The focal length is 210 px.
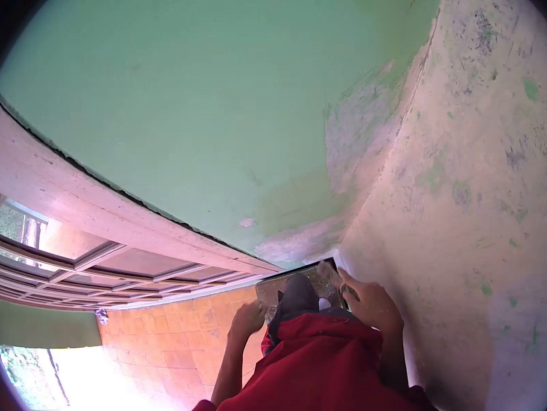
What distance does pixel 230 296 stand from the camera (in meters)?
1.65

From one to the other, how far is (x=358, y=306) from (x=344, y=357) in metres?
0.10

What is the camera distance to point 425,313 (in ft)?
0.79

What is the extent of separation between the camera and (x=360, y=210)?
1.548 feet

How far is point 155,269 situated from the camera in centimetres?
56.1

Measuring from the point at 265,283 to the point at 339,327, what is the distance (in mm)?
964

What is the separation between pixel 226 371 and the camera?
0.34 metres

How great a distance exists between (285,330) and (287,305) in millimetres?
151

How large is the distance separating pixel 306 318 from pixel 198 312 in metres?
1.50

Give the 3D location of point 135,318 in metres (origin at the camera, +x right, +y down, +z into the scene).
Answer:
(-1.490, 1.154, 1.632)

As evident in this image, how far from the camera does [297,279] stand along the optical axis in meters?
0.84

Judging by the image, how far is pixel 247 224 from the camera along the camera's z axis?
371 millimetres

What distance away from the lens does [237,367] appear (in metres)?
0.35

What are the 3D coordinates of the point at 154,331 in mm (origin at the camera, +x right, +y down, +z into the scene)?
(-1214, 1226, 1565)

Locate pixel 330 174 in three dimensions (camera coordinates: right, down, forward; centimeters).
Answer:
(7.8, -4.3, 27.9)

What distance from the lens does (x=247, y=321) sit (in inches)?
16.29

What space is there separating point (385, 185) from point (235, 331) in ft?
1.36
